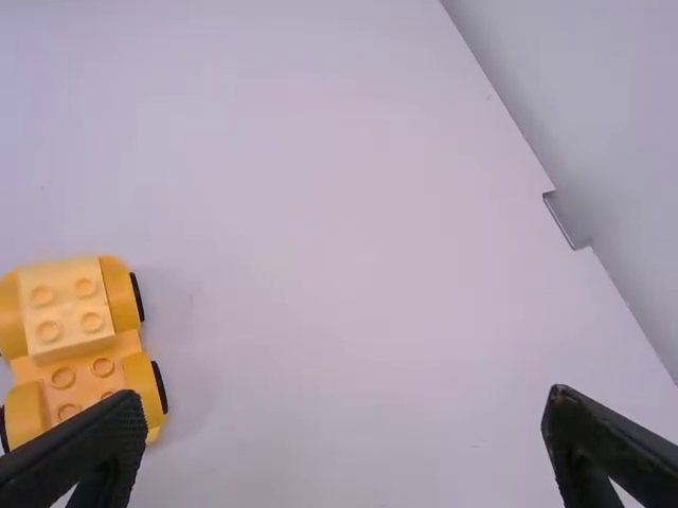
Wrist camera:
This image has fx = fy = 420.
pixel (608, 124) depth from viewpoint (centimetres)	40
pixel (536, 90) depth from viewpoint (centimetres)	45
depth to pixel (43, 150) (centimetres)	24
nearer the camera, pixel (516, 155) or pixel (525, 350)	pixel (525, 350)
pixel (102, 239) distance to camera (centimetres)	23
